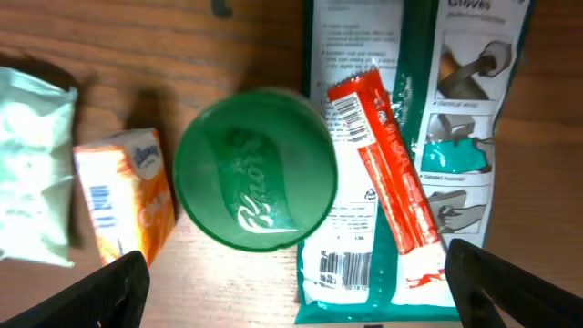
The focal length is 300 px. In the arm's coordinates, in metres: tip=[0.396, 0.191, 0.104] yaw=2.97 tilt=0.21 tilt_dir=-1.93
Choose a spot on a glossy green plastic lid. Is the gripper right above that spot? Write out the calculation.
Glossy green plastic lid: pixel (253, 170)
Going straight down, the gripper lands at: (285, 234)
Error right in the image ≈ -0.013 m
Error up in the image ≈ 0.027 m
Image right, in the arm's axes = (cos(yaw), sin(yaw)) = (cos(2.97), sin(2.97)) = (-0.985, 0.171)
Image up, in the arm's axes = (-sin(yaw), cos(yaw)) = (-0.171, -0.985)
Move = error right * image right + error up * image up = -0.013 * (-0.985, 0.171) + 0.027 * (-0.171, -0.985) = (0.008, -0.029) m
Target = tip + move = (0.396, 0.191) + (0.008, -0.029) = (0.404, 0.162) m
Distance to move = sqrt(0.008^2 + (-0.029)^2) = 0.030 m
Lined up (within 0.02 m)? 0.030 >= 0.02, so no
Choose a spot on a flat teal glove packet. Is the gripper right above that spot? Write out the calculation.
Flat teal glove packet: pixel (456, 137)
Going straight down, the gripper lands at: (285, 234)
Error right in the image ≈ 0.107 m
Error up in the image ≈ 0.031 m
Image right, in the arm's axes = (cos(yaw), sin(yaw)) = (cos(2.97), sin(2.97)) = (-0.985, 0.171)
Image up, in the arm's axes = (-sin(yaw), cos(yaw)) = (-0.171, -0.985)
Move = error right * image right + error up * image up = 0.107 * (-0.985, 0.171) + 0.031 * (-0.171, -0.985) = (-0.111, -0.012) m
Target = tip + move = (0.396, 0.191) + (-0.111, -0.012) = (0.285, 0.179) m
Distance to move = sqrt((-0.111)^2 + (-0.012)^2) = 0.112 m
Lined up (within 0.02 m)? 0.112 >= 0.02, so no
